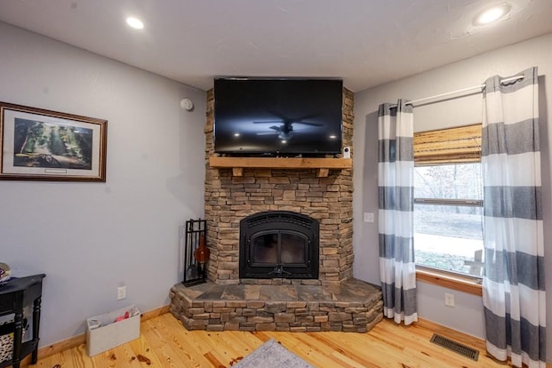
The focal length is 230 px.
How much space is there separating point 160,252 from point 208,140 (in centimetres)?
131

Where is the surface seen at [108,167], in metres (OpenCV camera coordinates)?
(-1.50, -0.15, 2.05)

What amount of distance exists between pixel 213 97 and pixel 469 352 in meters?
3.23

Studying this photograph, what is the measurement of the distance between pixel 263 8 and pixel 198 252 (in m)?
2.24

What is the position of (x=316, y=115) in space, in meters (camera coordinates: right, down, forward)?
(0.40, -0.70, 2.34)

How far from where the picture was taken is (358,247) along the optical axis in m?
2.67

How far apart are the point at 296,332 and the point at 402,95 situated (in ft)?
8.25

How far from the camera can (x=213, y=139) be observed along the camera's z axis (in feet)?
8.08

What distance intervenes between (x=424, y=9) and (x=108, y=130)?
2569mm

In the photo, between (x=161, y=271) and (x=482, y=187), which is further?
(x=161, y=271)

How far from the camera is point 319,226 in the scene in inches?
99.0

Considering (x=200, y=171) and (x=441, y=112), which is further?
(x=200, y=171)

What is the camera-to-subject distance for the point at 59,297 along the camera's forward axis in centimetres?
182

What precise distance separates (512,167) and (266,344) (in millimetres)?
2360

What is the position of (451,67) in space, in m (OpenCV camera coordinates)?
(1.58, -1.06, 2.10)

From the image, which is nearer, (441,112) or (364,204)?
(441,112)

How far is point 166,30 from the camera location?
5.42 feet

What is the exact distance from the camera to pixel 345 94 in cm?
261

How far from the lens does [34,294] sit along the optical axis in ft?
5.20

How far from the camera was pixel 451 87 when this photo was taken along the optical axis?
2100 mm

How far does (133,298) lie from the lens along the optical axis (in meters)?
2.21

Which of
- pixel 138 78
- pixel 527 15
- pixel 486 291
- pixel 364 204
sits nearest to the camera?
pixel 527 15

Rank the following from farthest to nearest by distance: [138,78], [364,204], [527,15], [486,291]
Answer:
[364,204] > [138,78] > [486,291] > [527,15]
